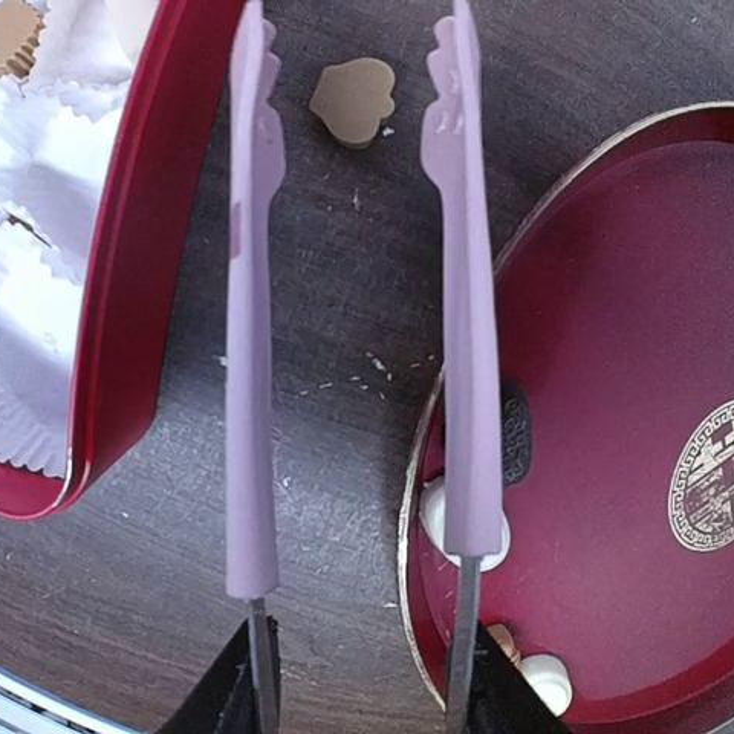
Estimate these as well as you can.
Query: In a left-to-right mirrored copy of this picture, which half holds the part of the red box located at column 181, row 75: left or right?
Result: right
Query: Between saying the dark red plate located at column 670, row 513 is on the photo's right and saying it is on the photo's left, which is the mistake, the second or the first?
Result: the second
